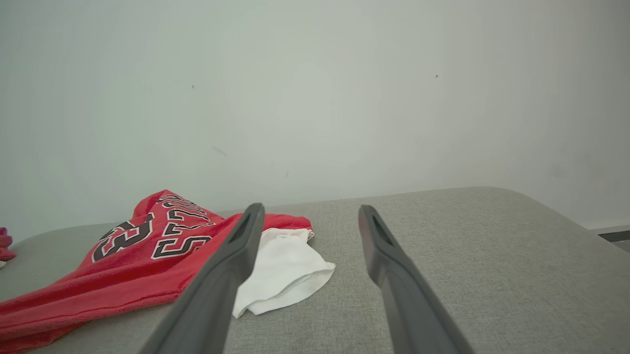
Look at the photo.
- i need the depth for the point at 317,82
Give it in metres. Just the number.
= 0.532
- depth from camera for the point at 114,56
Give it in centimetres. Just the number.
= 51.5
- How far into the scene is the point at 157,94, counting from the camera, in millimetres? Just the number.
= 547
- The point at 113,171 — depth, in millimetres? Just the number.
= 624
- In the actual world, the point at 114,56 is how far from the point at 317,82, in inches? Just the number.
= 17.8
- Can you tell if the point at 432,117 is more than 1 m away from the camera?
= no
